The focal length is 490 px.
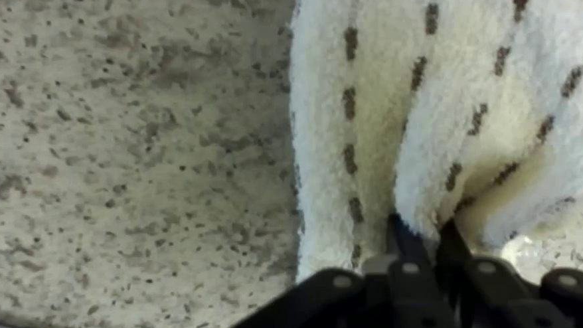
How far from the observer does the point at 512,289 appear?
4.41 inches

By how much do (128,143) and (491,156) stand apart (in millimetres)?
127

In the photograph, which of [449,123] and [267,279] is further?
[267,279]

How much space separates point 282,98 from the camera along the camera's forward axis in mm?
176

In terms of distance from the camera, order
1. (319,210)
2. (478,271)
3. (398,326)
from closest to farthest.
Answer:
1. (398,326)
2. (478,271)
3. (319,210)

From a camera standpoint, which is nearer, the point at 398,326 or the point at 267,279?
the point at 398,326

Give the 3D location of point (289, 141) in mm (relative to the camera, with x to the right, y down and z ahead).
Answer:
(0, -8, 178)

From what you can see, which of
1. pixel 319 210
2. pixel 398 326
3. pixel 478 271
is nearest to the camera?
pixel 398 326

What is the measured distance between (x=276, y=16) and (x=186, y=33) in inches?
1.26

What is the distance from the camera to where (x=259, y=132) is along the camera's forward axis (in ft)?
0.588

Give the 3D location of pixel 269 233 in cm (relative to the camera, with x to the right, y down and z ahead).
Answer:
(-0.8, 2.7, 18.6)

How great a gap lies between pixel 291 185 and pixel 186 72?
0.180ft

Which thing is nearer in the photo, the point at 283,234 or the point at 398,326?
the point at 398,326

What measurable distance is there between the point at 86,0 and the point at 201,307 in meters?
0.119

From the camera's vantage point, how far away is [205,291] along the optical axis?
19.2 centimetres

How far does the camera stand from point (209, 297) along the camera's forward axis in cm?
19.2

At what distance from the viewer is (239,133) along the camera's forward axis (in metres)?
0.180

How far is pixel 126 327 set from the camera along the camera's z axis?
0.198 metres

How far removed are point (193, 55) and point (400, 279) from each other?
10.7 cm

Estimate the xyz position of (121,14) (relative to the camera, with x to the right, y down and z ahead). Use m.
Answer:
(-0.058, -0.051, 0.177)

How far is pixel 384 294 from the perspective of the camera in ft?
0.397

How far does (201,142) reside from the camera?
0.182 m
